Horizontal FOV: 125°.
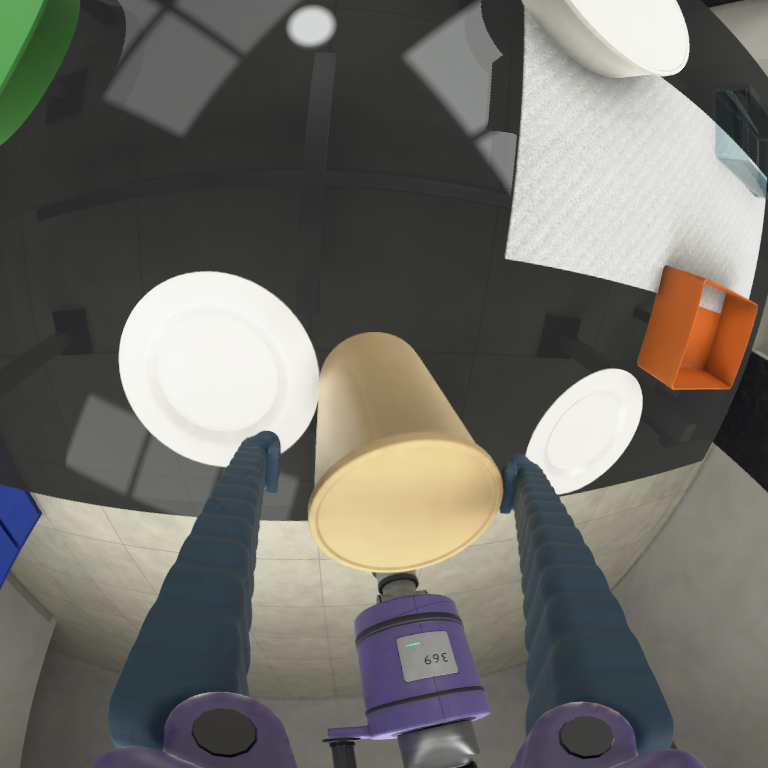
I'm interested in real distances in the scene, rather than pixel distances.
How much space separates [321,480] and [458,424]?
10.8 cm

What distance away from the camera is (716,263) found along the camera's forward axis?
1.373ft

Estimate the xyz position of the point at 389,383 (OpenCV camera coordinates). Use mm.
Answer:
(4, 0, 281)

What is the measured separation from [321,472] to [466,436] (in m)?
0.10

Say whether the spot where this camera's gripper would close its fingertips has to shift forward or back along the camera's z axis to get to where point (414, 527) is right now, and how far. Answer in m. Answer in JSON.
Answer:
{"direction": "back", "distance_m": 0.048}

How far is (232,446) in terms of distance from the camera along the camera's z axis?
1.397 feet

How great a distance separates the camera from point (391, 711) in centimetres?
50.9

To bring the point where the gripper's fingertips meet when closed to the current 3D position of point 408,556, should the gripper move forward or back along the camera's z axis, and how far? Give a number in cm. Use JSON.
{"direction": "back", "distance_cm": 3.1}

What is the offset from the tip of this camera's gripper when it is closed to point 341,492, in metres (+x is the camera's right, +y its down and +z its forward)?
(-0.034, -0.005, -0.076)

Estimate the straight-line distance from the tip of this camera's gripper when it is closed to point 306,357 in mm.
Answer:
167

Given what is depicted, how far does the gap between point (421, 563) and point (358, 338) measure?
0.24 meters

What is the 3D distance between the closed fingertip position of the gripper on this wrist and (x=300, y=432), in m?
0.17

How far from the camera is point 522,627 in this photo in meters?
2.88

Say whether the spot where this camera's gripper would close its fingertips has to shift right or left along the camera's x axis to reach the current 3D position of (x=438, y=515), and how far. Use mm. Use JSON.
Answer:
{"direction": "right", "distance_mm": 34}

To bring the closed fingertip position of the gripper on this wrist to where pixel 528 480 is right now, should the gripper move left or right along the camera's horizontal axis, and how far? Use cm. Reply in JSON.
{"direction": "right", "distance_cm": 9.3}

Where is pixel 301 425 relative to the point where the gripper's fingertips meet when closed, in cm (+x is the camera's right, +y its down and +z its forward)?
(-10.8, -2.3, 13.1)

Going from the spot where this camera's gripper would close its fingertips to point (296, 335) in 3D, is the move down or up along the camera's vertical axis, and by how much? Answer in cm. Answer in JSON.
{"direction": "up", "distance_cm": 12.8}

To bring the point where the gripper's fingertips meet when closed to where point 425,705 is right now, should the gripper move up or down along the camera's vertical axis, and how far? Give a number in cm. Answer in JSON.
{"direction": "down", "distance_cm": 58.5}

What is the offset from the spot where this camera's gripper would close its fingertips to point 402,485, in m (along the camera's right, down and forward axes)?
(0.006, -0.009, -0.071)

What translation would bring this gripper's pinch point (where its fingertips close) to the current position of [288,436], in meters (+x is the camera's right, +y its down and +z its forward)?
(-0.127, -0.008, 0.136)
